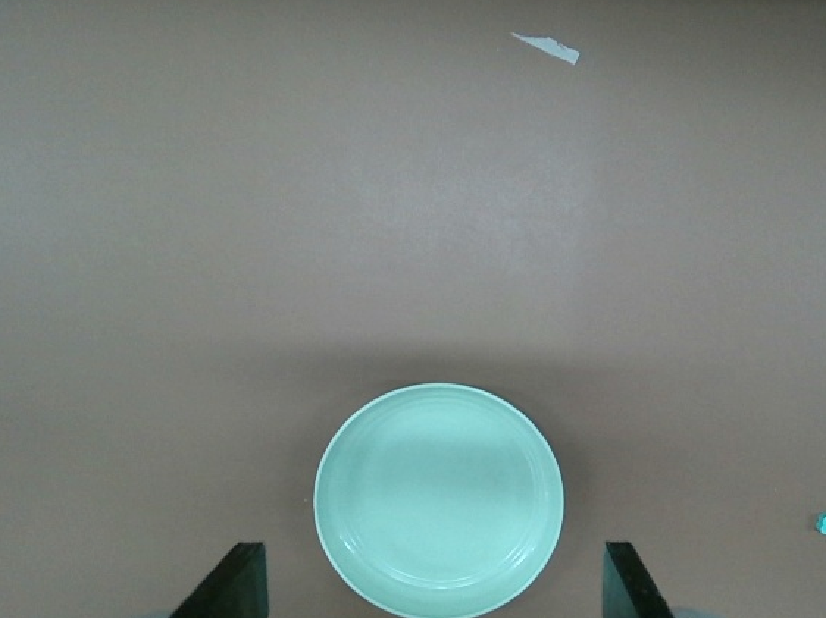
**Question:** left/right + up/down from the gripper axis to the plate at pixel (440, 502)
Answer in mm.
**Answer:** left: 17 millimeters, down: 100 millimeters

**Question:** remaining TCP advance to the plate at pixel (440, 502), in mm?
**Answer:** 301 millimeters

